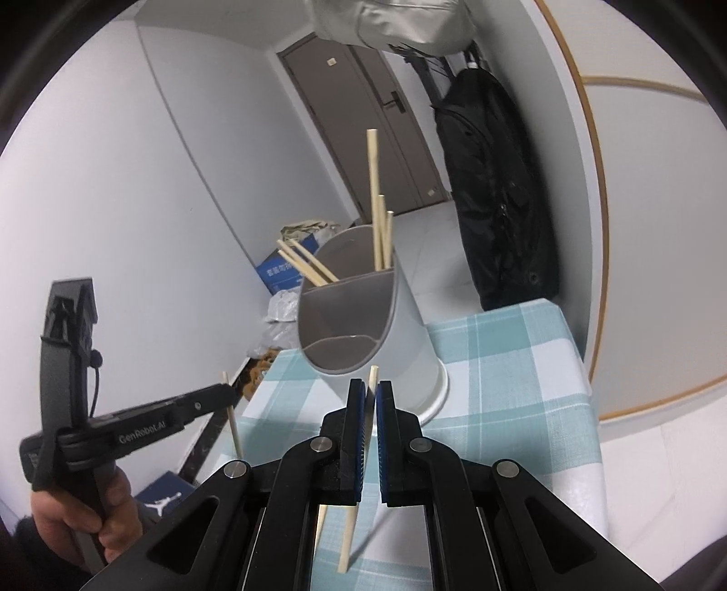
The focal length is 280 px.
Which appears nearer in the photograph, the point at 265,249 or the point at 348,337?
the point at 348,337

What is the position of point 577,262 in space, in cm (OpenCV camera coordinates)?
(27.1, -6.9, 29.3)

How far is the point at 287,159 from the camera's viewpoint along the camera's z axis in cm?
184.2

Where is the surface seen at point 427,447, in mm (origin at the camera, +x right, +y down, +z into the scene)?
(17, 40, 78)

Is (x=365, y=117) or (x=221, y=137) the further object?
(x=365, y=117)

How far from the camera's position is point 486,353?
299mm

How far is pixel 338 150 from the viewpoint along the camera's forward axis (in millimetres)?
2266

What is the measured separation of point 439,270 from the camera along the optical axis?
1.374 meters

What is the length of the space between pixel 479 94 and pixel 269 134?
6.367 feet

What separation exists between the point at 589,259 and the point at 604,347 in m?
0.143

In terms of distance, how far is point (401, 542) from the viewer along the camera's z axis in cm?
17.0

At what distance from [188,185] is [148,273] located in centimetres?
51.4

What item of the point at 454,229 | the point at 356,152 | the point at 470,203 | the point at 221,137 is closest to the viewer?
the point at 470,203

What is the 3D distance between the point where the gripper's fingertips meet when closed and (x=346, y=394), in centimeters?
11.4

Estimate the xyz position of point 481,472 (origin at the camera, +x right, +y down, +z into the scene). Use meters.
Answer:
(0.032, 0.047, 0.069)

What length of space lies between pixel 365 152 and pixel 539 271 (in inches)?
91.75

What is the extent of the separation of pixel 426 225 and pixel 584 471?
2020mm

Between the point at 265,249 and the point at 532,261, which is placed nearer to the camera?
the point at 532,261

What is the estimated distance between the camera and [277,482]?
62 mm

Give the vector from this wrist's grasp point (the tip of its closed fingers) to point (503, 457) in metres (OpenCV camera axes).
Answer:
(0.110, 0.084, 0.067)

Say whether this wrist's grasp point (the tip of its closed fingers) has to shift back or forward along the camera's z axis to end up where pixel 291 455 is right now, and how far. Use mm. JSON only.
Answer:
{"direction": "back", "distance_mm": 57}

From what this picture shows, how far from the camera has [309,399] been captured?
365 mm

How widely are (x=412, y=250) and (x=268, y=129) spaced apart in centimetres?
142.3

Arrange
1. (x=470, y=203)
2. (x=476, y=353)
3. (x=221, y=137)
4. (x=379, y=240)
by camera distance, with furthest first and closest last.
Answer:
(x=221, y=137)
(x=470, y=203)
(x=476, y=353)
(x=379, y=240)

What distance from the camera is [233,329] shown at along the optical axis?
4.112 feet

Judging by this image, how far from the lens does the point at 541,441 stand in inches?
7.43

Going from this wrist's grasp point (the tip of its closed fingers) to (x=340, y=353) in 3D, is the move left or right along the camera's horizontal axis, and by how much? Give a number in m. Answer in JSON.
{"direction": "left", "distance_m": 0.028}
